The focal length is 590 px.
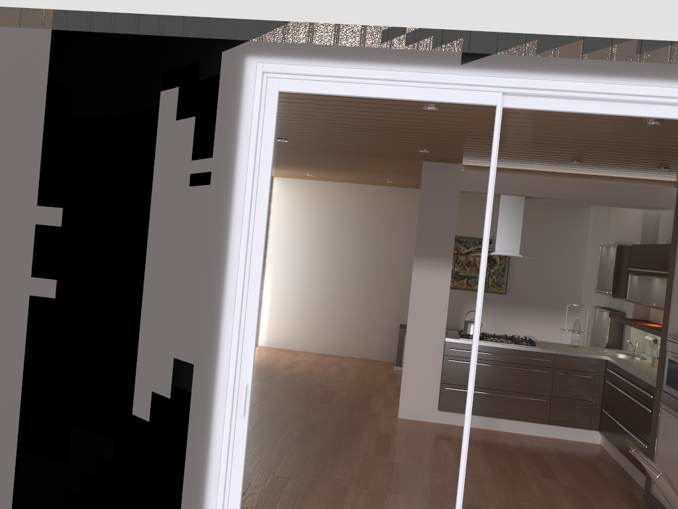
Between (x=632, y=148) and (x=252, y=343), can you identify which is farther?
(x=632, y=148)

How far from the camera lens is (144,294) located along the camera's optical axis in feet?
9.42

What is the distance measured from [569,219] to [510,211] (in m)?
3.16

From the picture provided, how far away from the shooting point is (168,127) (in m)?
2.85

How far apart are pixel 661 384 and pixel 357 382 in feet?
12.7

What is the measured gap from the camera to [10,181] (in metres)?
2.95

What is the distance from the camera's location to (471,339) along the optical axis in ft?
19.8

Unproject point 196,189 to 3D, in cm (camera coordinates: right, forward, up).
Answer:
(-69, 284, 31)

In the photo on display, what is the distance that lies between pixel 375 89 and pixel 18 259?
77.2 inches

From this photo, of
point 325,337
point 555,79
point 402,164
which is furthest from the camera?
point 325,337

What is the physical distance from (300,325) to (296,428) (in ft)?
12.5

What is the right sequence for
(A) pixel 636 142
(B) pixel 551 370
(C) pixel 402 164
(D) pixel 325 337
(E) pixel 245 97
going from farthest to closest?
(D) pixel 325 337
(C) pixel 402 164
(B) pixel 551 370
(A) pixel 636 142
(E) pixel 245 97

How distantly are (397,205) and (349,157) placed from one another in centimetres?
285

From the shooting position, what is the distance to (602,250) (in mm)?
7051

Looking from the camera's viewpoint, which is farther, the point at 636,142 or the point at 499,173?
the point at 499,173

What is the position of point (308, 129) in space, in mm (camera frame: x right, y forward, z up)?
(-259, 4949, 1052)

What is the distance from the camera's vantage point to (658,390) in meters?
4.52

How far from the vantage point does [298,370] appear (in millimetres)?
7946

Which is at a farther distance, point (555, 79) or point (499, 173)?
point (499, 173)

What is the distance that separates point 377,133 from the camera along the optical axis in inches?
190

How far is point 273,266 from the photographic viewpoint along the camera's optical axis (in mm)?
9323

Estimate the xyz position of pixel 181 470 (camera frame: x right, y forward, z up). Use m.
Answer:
(-0.77, 2.86, -1.05)

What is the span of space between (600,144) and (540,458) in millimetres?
2836
